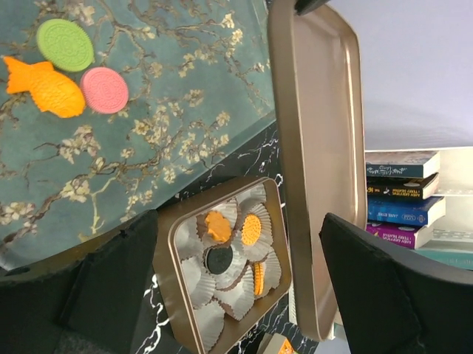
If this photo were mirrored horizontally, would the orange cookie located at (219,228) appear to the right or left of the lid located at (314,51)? Right.
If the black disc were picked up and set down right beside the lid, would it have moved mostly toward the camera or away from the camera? Toward the camera.
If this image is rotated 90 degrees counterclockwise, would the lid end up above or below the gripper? Above.
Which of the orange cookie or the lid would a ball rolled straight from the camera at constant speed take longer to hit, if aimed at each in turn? The orange cookie.
